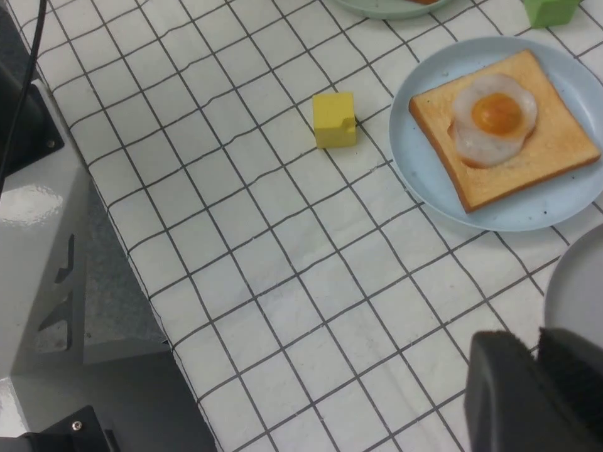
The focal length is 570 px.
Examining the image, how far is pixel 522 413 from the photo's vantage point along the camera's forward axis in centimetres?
8.5

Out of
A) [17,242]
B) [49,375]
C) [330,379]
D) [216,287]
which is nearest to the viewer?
[330,379]

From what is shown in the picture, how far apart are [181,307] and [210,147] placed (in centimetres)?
15.2

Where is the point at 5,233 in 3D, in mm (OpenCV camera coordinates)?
(-273, 7, 526)

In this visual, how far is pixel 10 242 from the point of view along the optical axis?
0.528 meters

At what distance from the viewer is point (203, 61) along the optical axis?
56.5 cm

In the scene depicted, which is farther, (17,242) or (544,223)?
(17,242)

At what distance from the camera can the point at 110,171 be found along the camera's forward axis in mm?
528

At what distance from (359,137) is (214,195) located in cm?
14.1

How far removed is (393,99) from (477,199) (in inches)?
4.57

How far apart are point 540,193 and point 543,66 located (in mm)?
123

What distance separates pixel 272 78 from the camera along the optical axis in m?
0.549

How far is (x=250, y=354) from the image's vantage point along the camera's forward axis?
45.3 cm

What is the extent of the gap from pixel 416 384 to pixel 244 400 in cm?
13.3

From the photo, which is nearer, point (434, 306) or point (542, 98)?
point (434, 306)

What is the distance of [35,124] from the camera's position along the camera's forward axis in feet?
1.736

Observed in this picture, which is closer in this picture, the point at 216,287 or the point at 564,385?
the point at 564,385

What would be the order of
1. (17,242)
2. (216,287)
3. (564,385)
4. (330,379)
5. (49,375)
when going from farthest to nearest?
(49,375)
(17,242)
(216,287)
(330,379)
(564,385)

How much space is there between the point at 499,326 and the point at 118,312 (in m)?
0.969

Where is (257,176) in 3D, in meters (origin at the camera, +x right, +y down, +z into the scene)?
(-0.039, -0.044, 0.512)

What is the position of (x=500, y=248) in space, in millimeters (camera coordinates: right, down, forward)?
(161, 18, 465)

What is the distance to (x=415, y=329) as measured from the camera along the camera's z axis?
448 millimetres

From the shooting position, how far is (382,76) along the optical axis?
53.8cm
